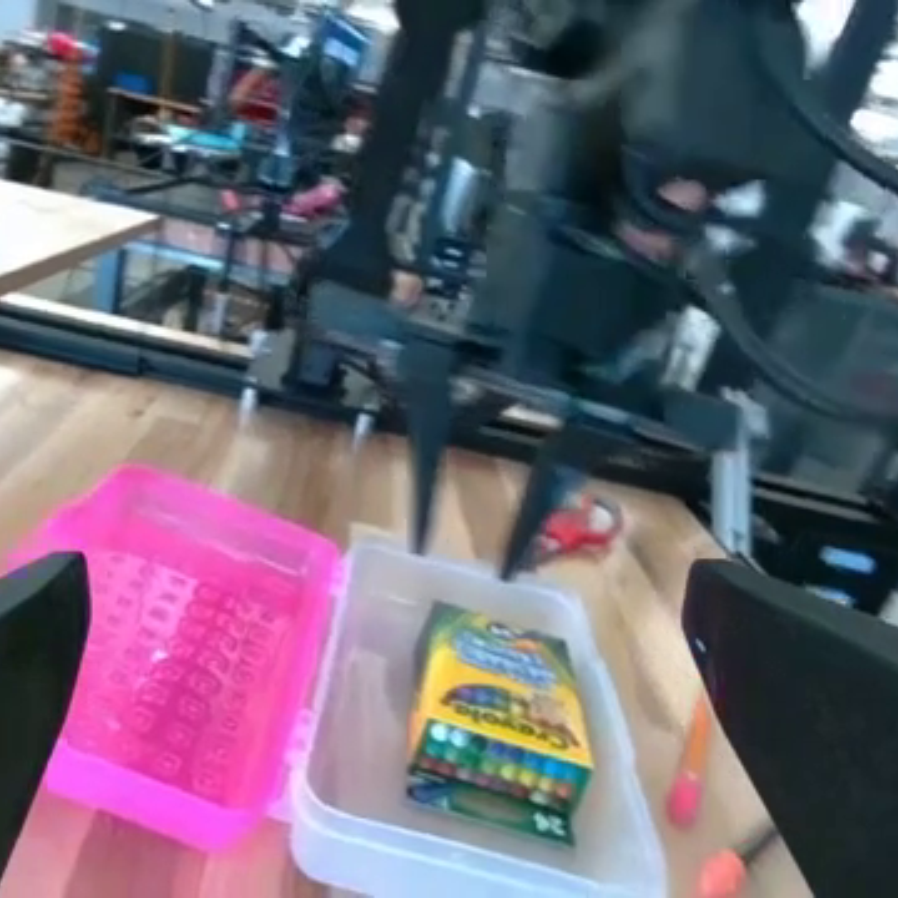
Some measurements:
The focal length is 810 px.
To grasp the crayon box, what opening width is needed? A rough figure will do.
8cm.
I'd like the distance from the camera to the crayon box. A rough figure will do.
34cm.
